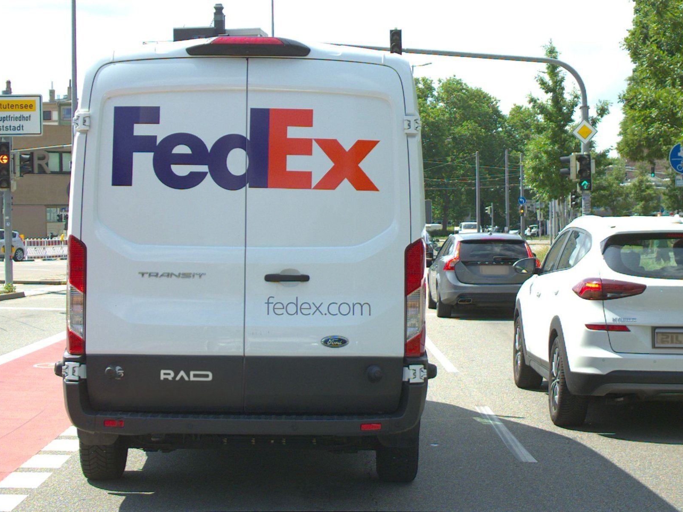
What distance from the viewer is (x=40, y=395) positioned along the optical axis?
1302 cm

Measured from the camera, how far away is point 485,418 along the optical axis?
11833 mm

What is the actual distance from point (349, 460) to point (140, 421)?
1560mm

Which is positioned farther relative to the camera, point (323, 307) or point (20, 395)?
point (20, 395)

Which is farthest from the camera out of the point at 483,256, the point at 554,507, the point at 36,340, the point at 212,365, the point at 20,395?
the point at 483,256

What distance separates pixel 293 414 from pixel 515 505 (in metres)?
1.50

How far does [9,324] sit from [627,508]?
15105 mm

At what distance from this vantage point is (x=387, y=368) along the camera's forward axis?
7.60m

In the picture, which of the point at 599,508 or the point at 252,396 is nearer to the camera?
the point at 252,396

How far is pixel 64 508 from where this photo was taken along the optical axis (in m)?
7.97

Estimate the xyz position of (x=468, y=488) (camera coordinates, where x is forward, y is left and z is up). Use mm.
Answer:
(8711, -752, -1371)

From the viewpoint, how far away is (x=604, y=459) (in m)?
9.96

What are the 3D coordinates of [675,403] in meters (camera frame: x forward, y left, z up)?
(10.55, -2.40, -1.05)

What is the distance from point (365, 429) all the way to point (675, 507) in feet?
6.36

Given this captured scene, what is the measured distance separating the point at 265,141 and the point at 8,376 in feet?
25.4

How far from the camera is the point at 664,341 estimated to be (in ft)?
34.4

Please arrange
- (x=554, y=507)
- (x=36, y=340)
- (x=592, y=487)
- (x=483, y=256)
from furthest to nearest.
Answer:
(x=483, y=256)
(x=36, y=340)
(x=592, y=487)
(x=554, y=507)

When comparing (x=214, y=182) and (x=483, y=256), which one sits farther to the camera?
(x=483, y=256)

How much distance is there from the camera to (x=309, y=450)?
28.4 ft

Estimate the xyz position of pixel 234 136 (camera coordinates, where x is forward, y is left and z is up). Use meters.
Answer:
(7.61, 0.56, 0.62)

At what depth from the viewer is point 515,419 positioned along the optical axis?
12.0 meters

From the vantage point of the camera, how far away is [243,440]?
7440mm

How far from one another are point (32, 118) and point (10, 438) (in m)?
24.2
